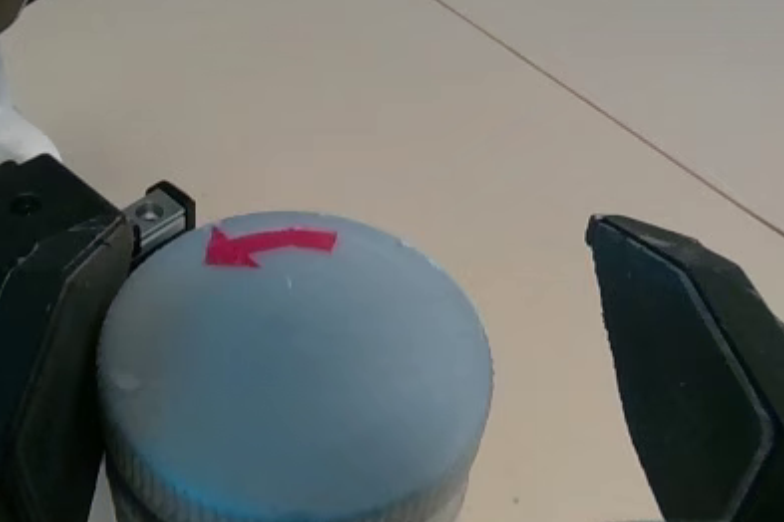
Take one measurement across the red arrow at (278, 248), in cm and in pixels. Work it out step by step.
Real size ≈ 1.8 cm
Edges: (206, 248), (332, 248)
Size in the image = 332 - 206 = 126 px
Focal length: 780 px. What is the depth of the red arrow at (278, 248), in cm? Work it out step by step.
Depth = focal length · real size / size in the image = 780 · 1.8 / 126 = 11.1 cm
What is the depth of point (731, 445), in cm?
8.3
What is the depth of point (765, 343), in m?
0.087
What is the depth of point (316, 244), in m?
0.112
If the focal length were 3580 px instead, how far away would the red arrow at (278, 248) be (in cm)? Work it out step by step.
Depth = focal length · real size / size in the image = 3580 · 1.8 / 126 = 51.1 cm
